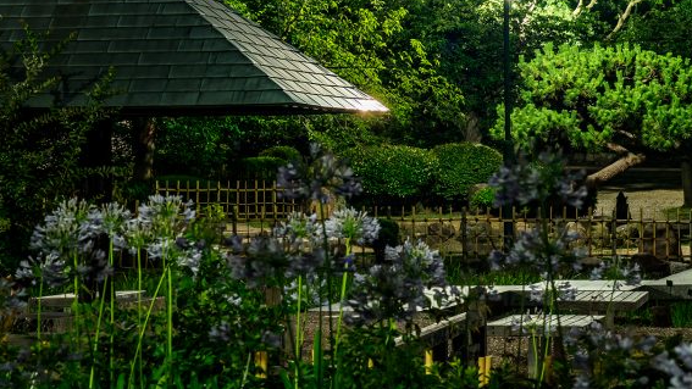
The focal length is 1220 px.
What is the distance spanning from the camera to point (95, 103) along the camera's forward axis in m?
11.7

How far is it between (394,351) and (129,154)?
79.8 feet

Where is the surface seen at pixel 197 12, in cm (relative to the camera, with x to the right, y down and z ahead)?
(-170, -208, 1396)

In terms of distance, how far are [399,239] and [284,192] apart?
550 inches

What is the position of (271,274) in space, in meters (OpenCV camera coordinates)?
(-0.26, 0.28, 4.26)

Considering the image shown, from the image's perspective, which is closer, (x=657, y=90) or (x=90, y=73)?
(x=90, y=73)

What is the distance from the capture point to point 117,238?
5.11m

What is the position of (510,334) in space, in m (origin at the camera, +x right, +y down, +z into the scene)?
(1.43, 1.22, 10.59)

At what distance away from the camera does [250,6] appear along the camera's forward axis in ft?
100

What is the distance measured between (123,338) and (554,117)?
23804mm

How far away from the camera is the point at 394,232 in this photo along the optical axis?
20.2m

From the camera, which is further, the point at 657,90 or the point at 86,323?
the point at 657,90

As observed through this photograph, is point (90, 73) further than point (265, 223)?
No

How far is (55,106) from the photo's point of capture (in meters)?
12.2

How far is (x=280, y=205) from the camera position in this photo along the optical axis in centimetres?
2730

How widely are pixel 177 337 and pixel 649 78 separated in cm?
2528

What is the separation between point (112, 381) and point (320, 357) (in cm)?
121

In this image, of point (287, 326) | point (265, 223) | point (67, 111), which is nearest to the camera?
point (287, 326)

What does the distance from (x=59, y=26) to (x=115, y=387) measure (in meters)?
9.21

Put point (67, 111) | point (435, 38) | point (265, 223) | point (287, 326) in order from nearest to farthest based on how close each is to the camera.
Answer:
point (287, 326), point (67, 111), point (265, 223), point (435, 38)

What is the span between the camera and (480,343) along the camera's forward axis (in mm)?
9194

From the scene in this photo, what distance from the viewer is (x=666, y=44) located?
37604 mm

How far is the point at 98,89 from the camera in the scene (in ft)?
39.2
